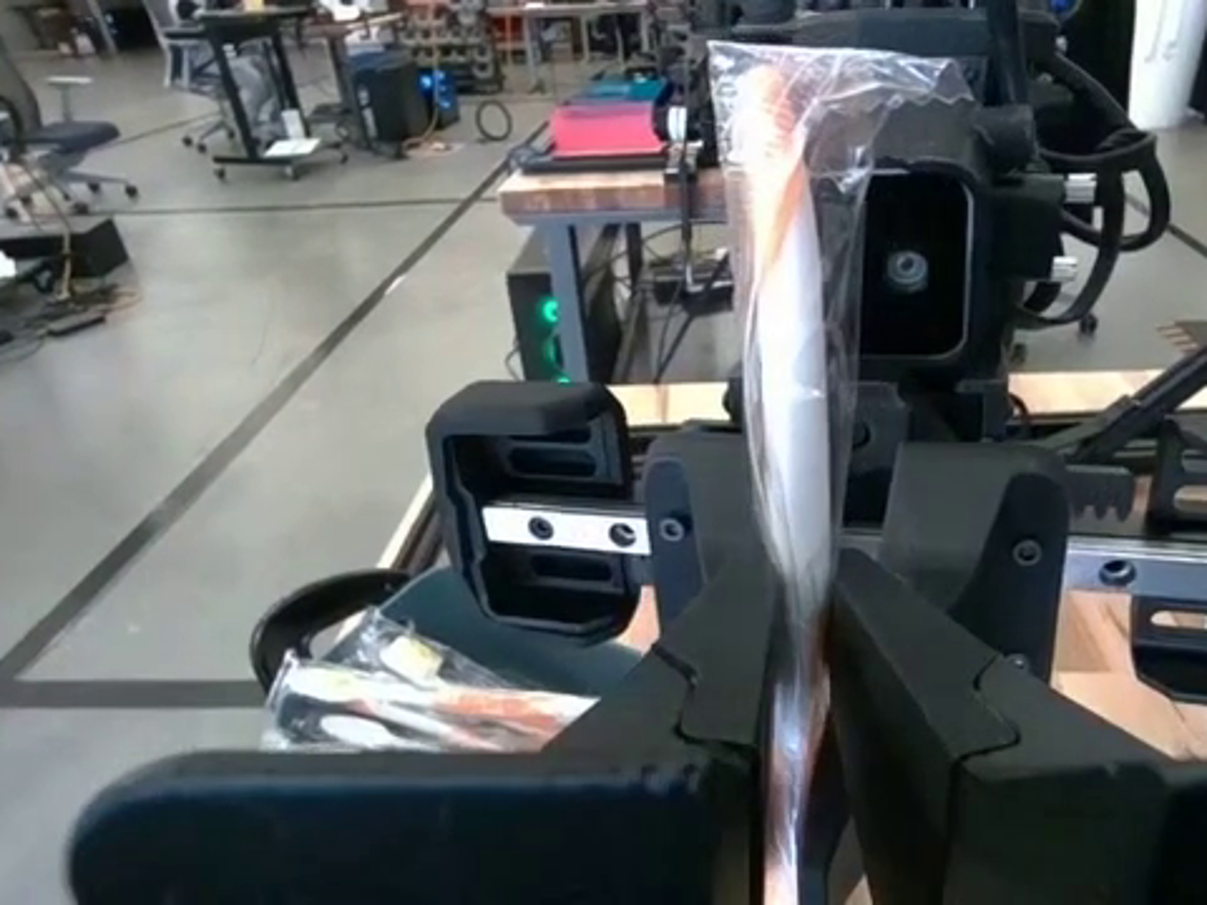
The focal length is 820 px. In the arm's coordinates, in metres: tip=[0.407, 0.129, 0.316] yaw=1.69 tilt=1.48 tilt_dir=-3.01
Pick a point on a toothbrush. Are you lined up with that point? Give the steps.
Toothbrush: pixel (793, 400)
Where the gripper would land, going straight down: (802, 600)
Gap right in the picture ~ 0.001 m
Gap up in the picture ~ 0.000 m
Picture right, in the arm's axes = (cos(yaw), sin(yaw)) = (cos(1.69), sin(1.69)) = (-0.119, 0.993)
Picture up, in the arm's axes = (-sin(yaw), cos(yaw)) = (-0.993, -0.119)
Move = gap right * picture right + gap up * picture up = 0.001 * (-0.119, 0.993) + 0.000 * (-0.993, -0.119) = (0.000, 0.001) m
Goal = tip + move = (0.407, 0.129) + (0.000, 0.001) = (0.407, 0.130) m
Length of the move = sqrt(0.000**2 + 0.001**2) = 0.001 m
Lined up (within 0.02 m)? 0.001 < 0.02, so yes
